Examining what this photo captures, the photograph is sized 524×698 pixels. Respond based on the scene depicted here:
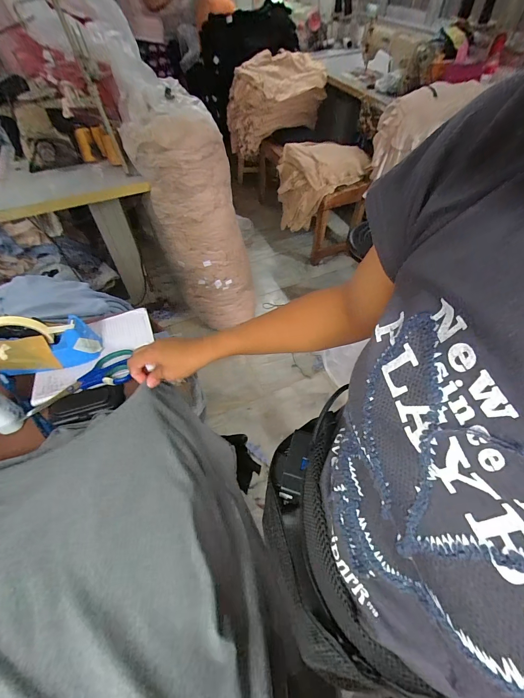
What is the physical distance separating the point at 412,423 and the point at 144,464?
36.1 cm

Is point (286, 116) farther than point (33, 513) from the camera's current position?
Yes

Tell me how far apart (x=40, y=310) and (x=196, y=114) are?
0.820 m

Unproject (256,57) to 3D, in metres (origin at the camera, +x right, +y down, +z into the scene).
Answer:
(-0.032, -1.613, 1.719)

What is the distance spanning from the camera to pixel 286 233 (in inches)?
82.91

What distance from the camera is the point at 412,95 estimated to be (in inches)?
55.73

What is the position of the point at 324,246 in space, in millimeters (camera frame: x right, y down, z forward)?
(415, -678, 2056)

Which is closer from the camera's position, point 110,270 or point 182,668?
point 182,668

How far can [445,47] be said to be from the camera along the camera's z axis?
169.7 centimetres

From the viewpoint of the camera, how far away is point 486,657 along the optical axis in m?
0.141

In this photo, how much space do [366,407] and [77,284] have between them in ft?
3.040

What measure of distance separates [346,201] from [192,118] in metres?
1.016

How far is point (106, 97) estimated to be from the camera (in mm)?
1130

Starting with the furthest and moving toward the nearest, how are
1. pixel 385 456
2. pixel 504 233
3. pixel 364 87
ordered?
pixel 364 87, pixel 385 456, pixel 504 233

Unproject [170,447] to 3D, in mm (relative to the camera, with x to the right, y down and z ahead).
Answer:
(-128, 139, 437)

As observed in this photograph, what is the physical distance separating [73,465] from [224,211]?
3.600 feet

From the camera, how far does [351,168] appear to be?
1604 millimetres

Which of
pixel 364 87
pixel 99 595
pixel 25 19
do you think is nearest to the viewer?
pixel 99 595

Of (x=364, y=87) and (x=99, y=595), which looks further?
(x=364, y=87)

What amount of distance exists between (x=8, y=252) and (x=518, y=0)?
2.782m

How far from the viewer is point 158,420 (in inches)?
17.46

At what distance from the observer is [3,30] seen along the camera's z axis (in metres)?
1.151

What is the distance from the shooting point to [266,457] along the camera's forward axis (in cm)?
131.7
